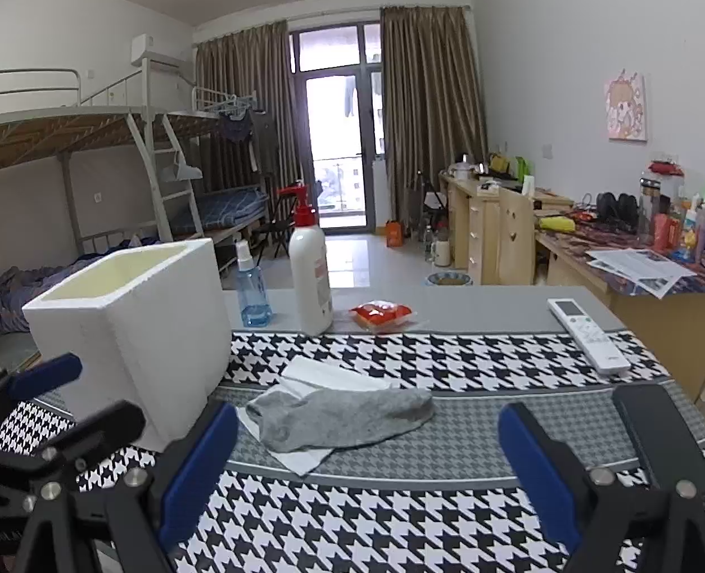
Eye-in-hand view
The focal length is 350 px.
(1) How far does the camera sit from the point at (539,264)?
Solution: 39.7 inches
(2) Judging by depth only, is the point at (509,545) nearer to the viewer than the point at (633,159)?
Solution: yes
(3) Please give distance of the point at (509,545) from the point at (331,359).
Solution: 11.4 inches
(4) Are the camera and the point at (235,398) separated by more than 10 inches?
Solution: yes
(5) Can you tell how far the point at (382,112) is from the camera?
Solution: 136.4 inches
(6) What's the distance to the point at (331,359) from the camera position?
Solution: 16.1 inches
